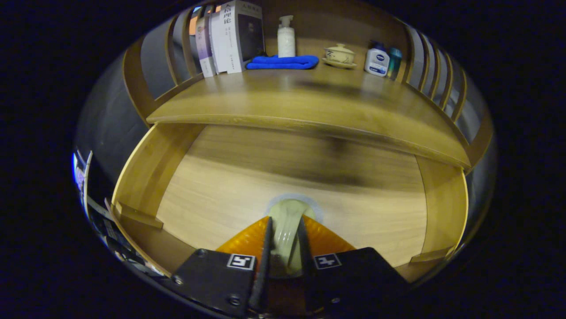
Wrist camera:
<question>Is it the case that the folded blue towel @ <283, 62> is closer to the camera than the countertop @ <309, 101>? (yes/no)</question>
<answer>No.</answer>
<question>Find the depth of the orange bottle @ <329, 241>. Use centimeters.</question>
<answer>Around 8.5 centimeters.</answer>
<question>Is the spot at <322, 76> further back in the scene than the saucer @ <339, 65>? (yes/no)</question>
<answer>No.</answer>
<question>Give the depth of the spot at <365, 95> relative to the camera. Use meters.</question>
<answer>About 0.149 meters.</answer>
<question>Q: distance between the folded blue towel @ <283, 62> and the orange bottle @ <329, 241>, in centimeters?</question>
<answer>It comes to 32.5 centimeters.</answer>
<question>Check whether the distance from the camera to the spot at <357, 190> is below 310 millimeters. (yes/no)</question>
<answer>Yes.</answer>
